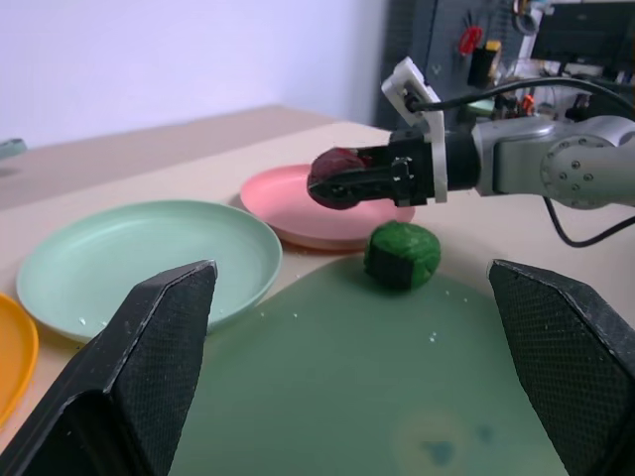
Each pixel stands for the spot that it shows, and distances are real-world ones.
How far from the spot at pixel (x=574, y=389) is the spot at pixel (x=514, y=154)? Answer: Approx. 26.4 cm.
How far from the spot at pixel (x=181, y=342) is the spot at pixel (x=265, y=94)? Answer: Approx. 85.4 cm.
How far from the spot at pixel (x=239, y=256) is the spot at pixel (x=532, y=335)? Answer: Approx. 28.6 cm.
Distance of the spot at pixel (x=574, y=389) from the lens? Answer: Approx. 6.9 cm.
Depth comparison between the spot at pixel (x=532, y=335) and the spot at pixel (x=514, y=154): which is farther? Answer: The spot at pixel (x=514, y=154).
hey which is further back, the spot at pixel (x=239, y=256) or the spot at pixel (x=181, y=342) Answer: The spot at pixel (x=239, y=256).
So how far away from us is the spot at pixel (x=265, y=94) in this picture? Answer: Approx. 85.6 cm.
i need the depth for the spot at pixel (x=323, y=295) Answer: Approx. 31.3 cm.
